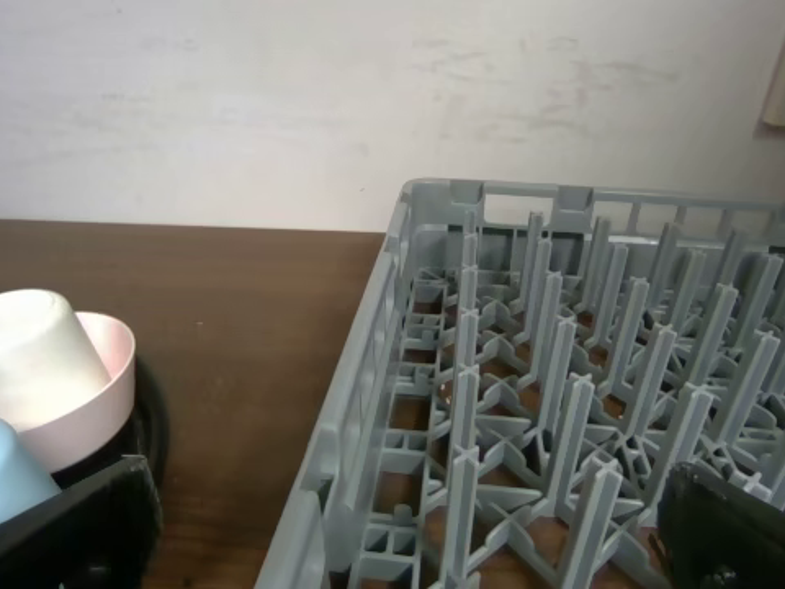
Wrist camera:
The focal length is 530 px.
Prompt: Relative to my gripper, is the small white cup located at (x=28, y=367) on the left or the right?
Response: left

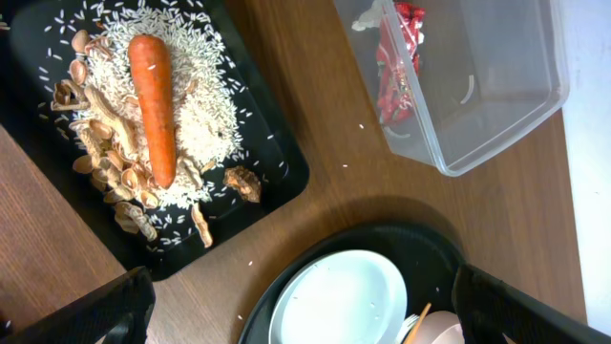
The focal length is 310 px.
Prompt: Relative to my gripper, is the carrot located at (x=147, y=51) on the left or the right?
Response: left

